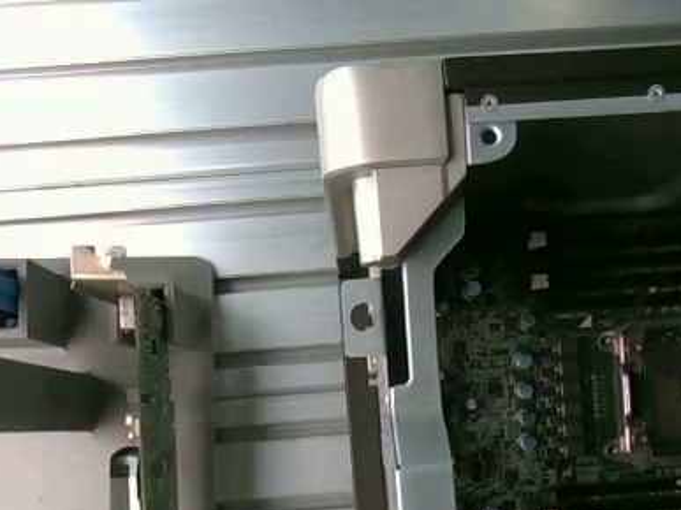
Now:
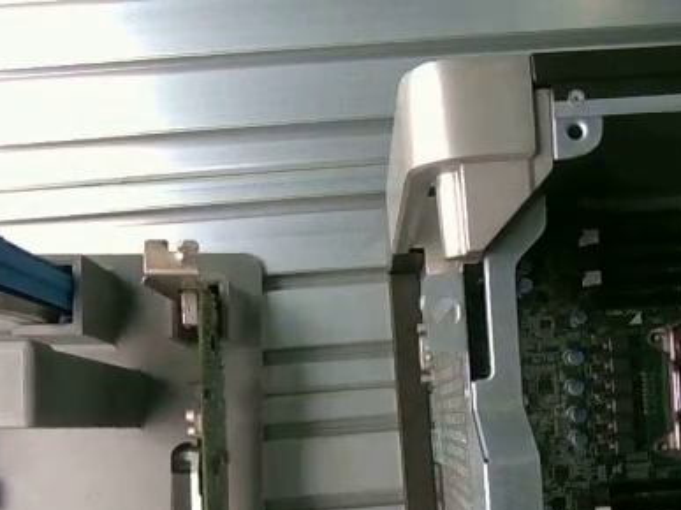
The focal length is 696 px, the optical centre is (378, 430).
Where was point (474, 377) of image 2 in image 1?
[392, 382]
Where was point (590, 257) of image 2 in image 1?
[538, 260]
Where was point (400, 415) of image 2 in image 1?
[349, 419]
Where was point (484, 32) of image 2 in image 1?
[436, 34]
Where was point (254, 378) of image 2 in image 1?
[205, 382]
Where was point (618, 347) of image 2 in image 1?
[567, 350]
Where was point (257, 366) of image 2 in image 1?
[209, 369]
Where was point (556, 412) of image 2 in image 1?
[506, 416]
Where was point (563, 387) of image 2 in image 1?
[513, 391]
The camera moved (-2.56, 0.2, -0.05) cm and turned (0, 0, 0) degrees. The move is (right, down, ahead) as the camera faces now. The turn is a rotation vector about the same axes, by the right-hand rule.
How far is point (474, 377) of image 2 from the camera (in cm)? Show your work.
Same point in image 1: (392, 382)
Lens distortion: small
Without the rotation = (392, 382) rotated by (0, 0, 0) degrees = (392, 382)
Disparity in x = 392 - 474 = -82 px
Pixels from centre = 392 - 378 = 14 px
Depth = (focal length * move right - pixels from centre * move ahead) / disparity = (696 * (-2.56) - 14 * (-0.05)) / (-82) = (-1781.76 - (-0.7)) / (-82) = -1781.06 / (-82) = 21.7 cm
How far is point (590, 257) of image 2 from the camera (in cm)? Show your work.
Same point in image 1: (538, 260)
Lens distortion: small
Without the rotation = (538, 260) rotated by (0, 0, 0) degrees = (538, 260)
Disparity in x = 538 - 590 = -52 px
Pixels from centre = 538 - 378 = 160 px
Depth = (focal length * move right - pixels from centre * move ahead) / disparity = (696 * (-2.56) - 160 * (-0.05)) / (-52) = (-1781.76 - (-8)) / (-52) = -1773.76 / (-52) = 34.1 cm
